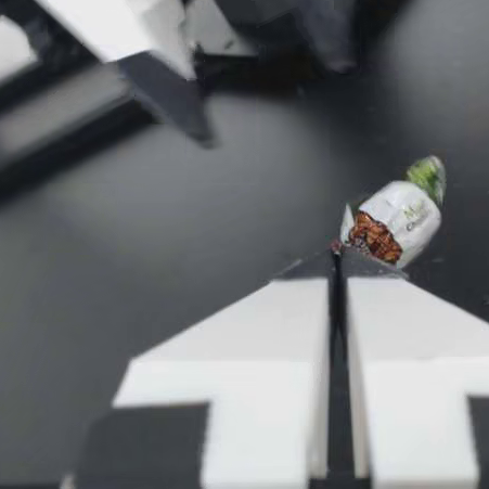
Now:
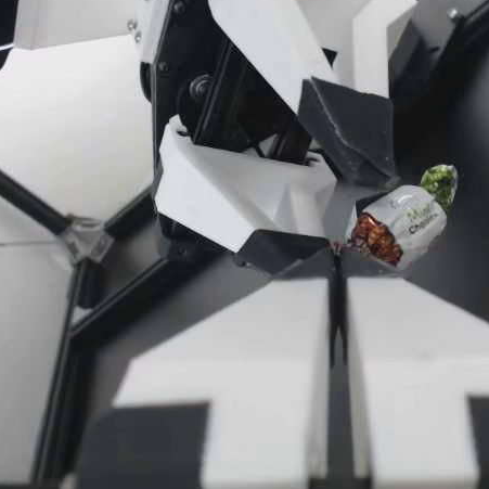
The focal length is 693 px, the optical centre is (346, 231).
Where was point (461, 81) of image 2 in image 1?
[385, 15]
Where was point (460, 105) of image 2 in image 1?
[380, 39]
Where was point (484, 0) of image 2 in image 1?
out of view
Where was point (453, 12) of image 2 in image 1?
out of view
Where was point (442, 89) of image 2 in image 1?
[365, 19]
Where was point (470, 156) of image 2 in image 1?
[382, 92]
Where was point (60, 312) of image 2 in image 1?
out of view
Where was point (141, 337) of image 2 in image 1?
out of view
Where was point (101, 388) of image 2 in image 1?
out of view
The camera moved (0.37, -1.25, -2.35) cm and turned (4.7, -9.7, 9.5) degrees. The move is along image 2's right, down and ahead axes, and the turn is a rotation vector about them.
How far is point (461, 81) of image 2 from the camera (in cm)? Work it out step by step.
Match in image 1: (385, 15)
Lens distortion: small
Corrected for the turn = (385, 15) rotated by (-4.7, 9.7, -9.5) degrees = (470, 59)
Parallax in y = 59 - 81 = -22 px
Pixels from centre = 59 - 231 = -172 px
Depth = (focal length × move down - pixels from centre × move ahead) / parallax = (693 × (-1.25) - (-172) × (-2.35)) / (-22) = (-866.25 - 404.2) / (-22) = -1270.45 / (-22) = 57.7 cm
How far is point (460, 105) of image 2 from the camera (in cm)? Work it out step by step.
Match in image 1: (380, 39)
Lens distortion: small
Corrected for the turn = (380, 39) rotated by (-4.7, 9.7, -9.5) degrees = (470, 83)
Parallax in y = 83 - 105 = -22 px
Pixels from centre = 83 - 231 = -148 px
Depth = (focal length × move down - pixels from centre × move ahead) / parallax = (693 × (-1.25) - (-148) × (-2.35)) / (-22) = (-866.25 - 347.8) / (-22) = -1214.05 / (-22) = 55.2 cm
